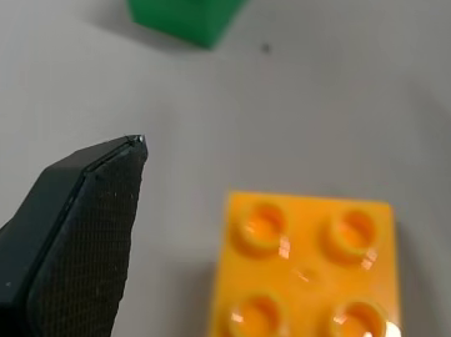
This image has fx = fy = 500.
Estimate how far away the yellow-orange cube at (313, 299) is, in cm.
9.1
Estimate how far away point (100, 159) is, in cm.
8.3
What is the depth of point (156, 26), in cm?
16.3
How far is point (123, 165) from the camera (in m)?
0.09
